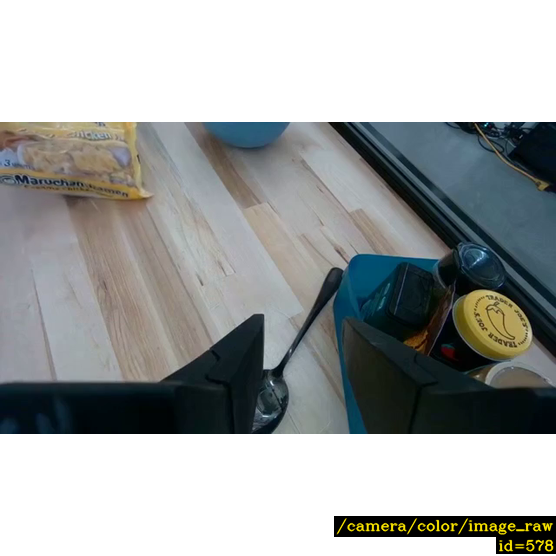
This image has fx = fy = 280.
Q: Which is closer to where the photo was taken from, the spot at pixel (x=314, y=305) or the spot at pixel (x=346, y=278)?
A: The spot at pixel (x=346, y=278).
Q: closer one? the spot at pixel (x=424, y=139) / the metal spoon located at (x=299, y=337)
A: The metal spoon located at (x=299, y=337).
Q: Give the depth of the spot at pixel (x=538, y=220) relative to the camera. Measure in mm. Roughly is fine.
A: About 1883 mm.
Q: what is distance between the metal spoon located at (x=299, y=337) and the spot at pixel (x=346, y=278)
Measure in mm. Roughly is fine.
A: About 75 mm.
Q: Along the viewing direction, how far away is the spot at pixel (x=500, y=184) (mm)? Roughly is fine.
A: About 2029 mm.
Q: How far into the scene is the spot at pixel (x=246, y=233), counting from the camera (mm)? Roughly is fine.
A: About 333 mm.
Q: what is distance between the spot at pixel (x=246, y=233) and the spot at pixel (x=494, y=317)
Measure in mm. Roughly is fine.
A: About 246 mm.
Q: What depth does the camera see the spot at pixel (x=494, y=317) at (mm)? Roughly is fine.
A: About 191 mm.
